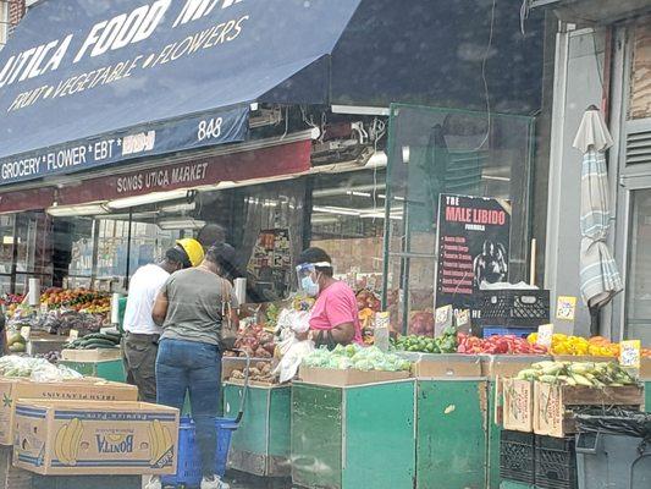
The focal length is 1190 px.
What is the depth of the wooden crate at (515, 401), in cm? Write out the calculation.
Edges: (517, 378), (517, 431)
Real span: about 36.4 cm
Span in pixels = 431 - 378 = 53 px
Distance = focal length * real span / span in pixels = 1190 * 36.4 / 53 = 817.3 cm
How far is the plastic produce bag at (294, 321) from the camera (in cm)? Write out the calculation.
Edges: (277, 320), (309, 320)
Real span: about 28.8 cm
Span in pixels = 309 - 277 = 32 px
Distance = focal length * real span / span in pixels = 1190 * 28.8 / 32 = 1071.0 cm
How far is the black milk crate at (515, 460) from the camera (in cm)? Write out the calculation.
Edges: (517, 431), (516, 481)
Real span: about 34.9 cm
Span in pixels = sqrt((517 - 516)^2 + (481 - 431)^2) = 50 px
Distance = focal length * real span / span in pixels = 1190 * 34.9 / 50 = 830.6 cm
